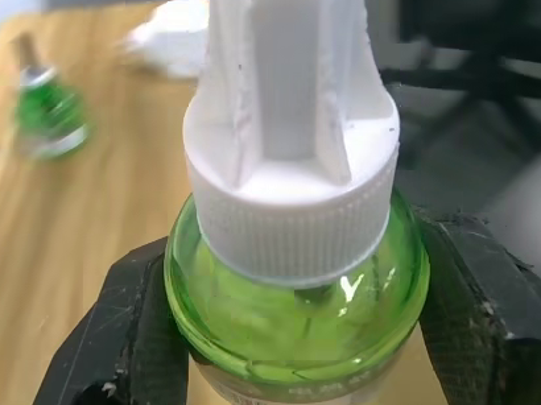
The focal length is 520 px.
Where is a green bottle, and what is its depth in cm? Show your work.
Location: (297, 264)
Opposite edges: (192, 184), (397, 142)
Size in pixels = √((397 − 192)² + (184 − 142)²) = 209 px
Real size ≈ 2.6 cm
Depth = focal length × real size ÷ size in pixels = 520 × 2.6 ÷ 209 = 6.5 cm
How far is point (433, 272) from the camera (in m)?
0.081
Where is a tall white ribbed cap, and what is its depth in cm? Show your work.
Location: (292, 119)
Opposite edges: (199, 81), (396, 109)
Size in pixels = √((396 − 199)² + (109 − 81)²) = 199 px
Real size ≈ 2.5 cm
Depth = focal length × real size ÷ size in pixels = 520 × 2.5 ÷ 199 = 6.5 cm
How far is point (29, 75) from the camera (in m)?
0.331
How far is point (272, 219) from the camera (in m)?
0.062
